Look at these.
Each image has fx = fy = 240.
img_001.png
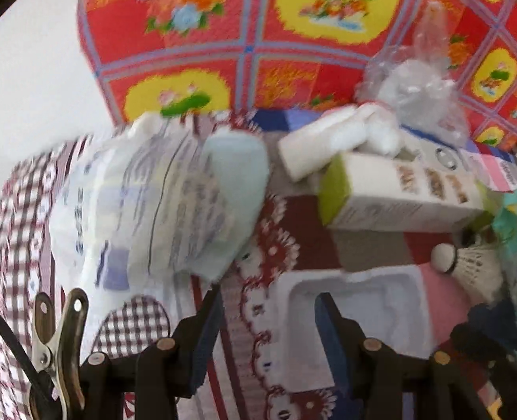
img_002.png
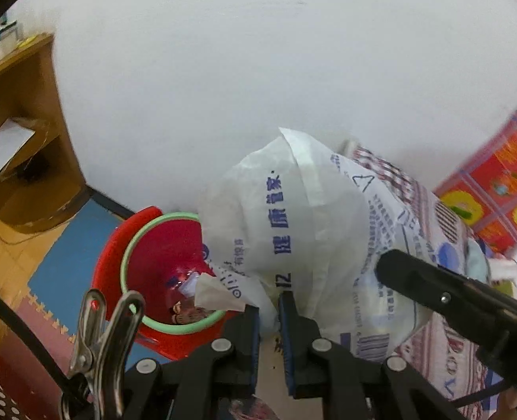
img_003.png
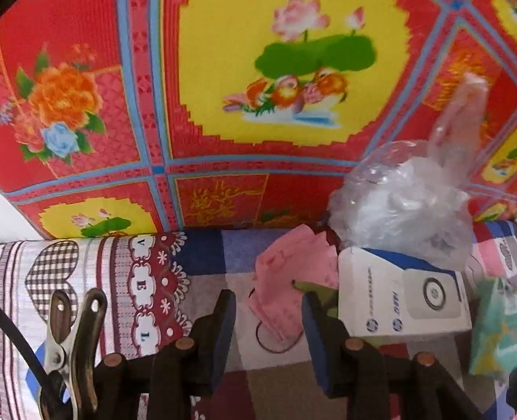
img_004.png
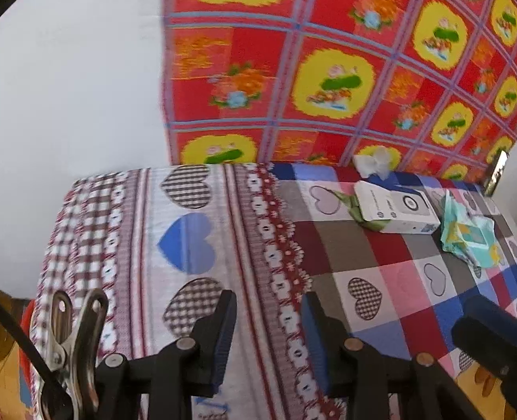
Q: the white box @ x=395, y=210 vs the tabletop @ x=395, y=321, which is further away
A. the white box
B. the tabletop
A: A
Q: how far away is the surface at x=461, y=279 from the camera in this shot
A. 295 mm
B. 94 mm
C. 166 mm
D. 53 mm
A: A
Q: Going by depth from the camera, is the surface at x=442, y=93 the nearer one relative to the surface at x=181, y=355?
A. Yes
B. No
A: B
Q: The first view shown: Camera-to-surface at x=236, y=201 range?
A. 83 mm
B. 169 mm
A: B
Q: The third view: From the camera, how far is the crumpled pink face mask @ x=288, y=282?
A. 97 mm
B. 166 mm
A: B
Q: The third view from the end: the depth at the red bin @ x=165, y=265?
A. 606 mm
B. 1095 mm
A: A
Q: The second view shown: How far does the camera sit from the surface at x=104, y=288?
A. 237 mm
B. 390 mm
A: B
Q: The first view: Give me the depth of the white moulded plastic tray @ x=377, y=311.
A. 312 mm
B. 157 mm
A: B
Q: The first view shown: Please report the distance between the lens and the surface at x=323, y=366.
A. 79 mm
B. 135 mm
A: B
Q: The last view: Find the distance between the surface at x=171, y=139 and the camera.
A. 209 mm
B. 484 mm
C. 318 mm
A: C
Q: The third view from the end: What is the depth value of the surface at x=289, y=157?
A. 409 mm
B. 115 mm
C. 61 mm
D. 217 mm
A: B
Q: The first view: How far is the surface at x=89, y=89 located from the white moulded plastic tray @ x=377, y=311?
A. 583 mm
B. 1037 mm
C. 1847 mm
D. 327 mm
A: D
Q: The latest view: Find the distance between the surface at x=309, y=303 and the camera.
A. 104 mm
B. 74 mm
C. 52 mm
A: A
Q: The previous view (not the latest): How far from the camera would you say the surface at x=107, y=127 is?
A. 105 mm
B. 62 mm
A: A
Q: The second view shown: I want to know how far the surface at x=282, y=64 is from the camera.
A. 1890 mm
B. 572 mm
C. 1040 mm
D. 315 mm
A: D
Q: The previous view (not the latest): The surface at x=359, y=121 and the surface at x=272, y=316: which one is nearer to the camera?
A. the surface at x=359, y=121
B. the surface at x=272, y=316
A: A
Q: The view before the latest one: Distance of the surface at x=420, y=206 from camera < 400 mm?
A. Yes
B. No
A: A
